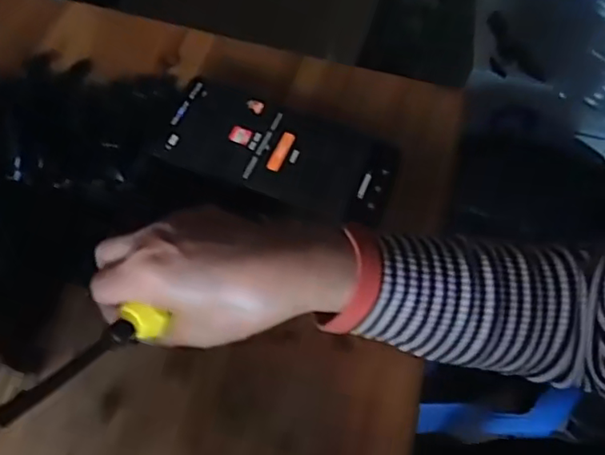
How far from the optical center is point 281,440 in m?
0.317

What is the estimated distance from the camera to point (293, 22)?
771mm

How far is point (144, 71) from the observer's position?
46.0 centimetres

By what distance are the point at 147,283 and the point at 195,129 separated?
152mm

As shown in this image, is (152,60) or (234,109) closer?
(234,109)

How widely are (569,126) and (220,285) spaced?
0.739 meters

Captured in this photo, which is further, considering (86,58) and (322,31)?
(322,31)

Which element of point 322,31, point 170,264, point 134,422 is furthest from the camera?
point 322,31

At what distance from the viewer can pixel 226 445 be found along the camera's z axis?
31.4 cm

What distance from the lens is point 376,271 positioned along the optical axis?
298 mm

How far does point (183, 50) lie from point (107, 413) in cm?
28.2

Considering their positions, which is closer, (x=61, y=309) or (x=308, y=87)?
(x=61, y=309)

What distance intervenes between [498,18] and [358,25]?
22.6 cm

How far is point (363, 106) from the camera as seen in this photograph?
0.468m

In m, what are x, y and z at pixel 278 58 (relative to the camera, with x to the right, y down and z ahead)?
(-0.018, -0.133, 0.462)

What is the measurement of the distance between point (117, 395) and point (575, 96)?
753 millimetres

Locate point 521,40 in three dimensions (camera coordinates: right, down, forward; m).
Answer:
(0.323, -0.275, 0.869)

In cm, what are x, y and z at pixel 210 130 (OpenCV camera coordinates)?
(-6.4, -6.7, 40.9)

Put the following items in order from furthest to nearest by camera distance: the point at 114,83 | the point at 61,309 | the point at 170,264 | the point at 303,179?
the point at 114,83 > the point at 303,179 > the point at 61,309 > the point at 170,264

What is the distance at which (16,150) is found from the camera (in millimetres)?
388

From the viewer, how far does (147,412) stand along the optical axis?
321mm

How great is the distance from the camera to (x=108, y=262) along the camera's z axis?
1.050ft

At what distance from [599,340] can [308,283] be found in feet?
0.573
